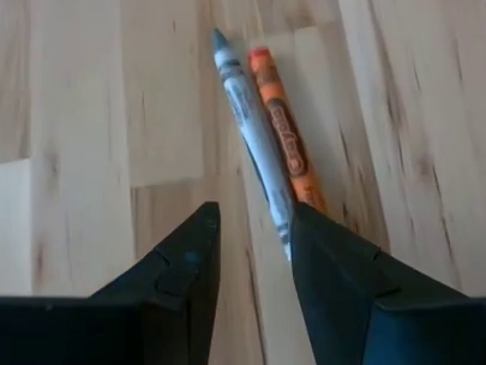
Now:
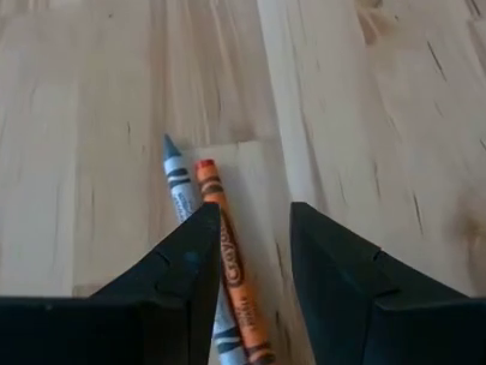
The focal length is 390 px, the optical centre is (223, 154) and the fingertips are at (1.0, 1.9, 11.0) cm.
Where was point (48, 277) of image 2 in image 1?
[106, 181]
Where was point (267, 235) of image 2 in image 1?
[329, 125]
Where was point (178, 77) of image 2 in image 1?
out of view
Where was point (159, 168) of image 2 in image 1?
[209, 65]
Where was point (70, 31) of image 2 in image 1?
out of view
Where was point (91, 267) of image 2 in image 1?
[149, 165]
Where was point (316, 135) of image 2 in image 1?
[383, 13]
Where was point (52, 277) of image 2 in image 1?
[110, 180]
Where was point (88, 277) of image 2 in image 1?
[146, 178]
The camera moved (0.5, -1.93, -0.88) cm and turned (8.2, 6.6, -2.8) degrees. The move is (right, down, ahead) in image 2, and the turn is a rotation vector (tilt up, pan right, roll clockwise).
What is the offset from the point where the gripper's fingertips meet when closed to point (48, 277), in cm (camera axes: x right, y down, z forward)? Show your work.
In image 1: (106, 181)
Lens distortion: small
Corrected for the turn = (106, 181) rotated by (-8.2, -6.6, 2.8) degrees = (49, 233)
Disparity in y = 233 - 277 = -44 px
Pixels from centre = 233 - 154 = 79 px
Depth = (focal length * move down - pixels from centre * move ahead) / disparity = (390 * (-1.93) - 79 * (-0.88)) / (-44) = (-752.7 - (-69.52)) / (-44) = -683.18 / (-44) = 15.5 cm
Right of the camera = (x - centre x) * depth / focal length = (48 - 223) * 15.5 / 390 = -7.0 cm
Down from the camera = (y - centre y) * depth / focal length = (277 - 154) * 15.5 / 390 = 4.9 cm
Offset = (right, down, depth) - fingertips = (-7.0, 4.9, 15.5) - (1.0, 1.9, 11.0) = (-8.0, 3.0, 4.5) cm
Is that point where the fingertips would close? no
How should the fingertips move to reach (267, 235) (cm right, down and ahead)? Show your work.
In image 1: (329, 125)
Lens distortion: small
Corrected for the turn = (329, 125) rotated by (-8.2, -6.6, 2.8) degrees = (282, 185)
Disparity in y = 185 - 235 = -50 px
Pixels from centre = 185 - 154 = 31 px
Depth = (focal length * move down - pixels from centre * move ahead) / disparity = (390 * (-1.93) - 31 * (-0.88)) / (-50) = (-752.7 - (-27.28)) / (-50) = -725.42 / (-50) = 14.5 cm
Right of the camera = (x - centre x) * depth / focal length = (267 - 223) * 14.5 / 390 = 1.6 cm
Down from the camera = (y - centre y) * depth / focal length = (235 - 154) * 14.5 / 390 = 3.0 cm
Offset = (right, down, depth) - fingertips = (1.6, 3.0, 14.5) - (1.0, 1.9, 11.0) = (0.6, 1.1, 3.5) cm
Is that point where the fingertips would close? no
